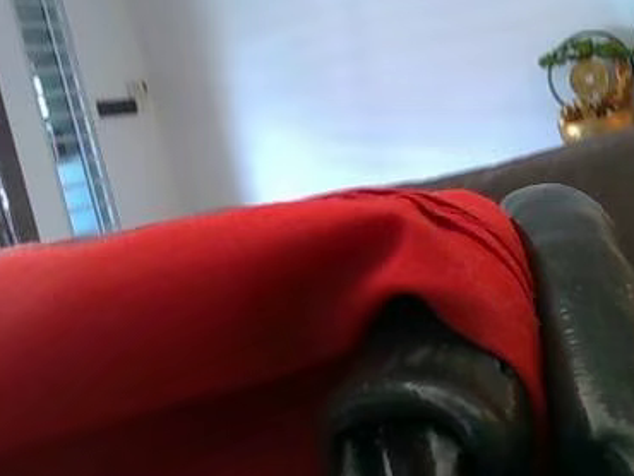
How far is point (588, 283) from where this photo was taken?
0.062 m

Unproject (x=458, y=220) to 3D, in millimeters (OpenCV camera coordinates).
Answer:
(14, -2, 66)

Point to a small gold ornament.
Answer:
[592, 89]

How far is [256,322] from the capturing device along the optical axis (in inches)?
2.50

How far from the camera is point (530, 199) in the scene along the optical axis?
0.265 ft

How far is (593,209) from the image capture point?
0.081 metres

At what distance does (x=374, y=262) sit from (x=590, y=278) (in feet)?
0.066

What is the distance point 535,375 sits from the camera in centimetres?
5.9

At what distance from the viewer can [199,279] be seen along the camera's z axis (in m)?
0.064

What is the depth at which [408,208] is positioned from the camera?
6.4cm

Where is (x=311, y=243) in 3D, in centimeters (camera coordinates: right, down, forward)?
(0.0, 0.0, 6.2)

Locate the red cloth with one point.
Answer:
(177,345)

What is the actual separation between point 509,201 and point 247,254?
0.036 meters

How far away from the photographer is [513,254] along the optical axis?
67mm
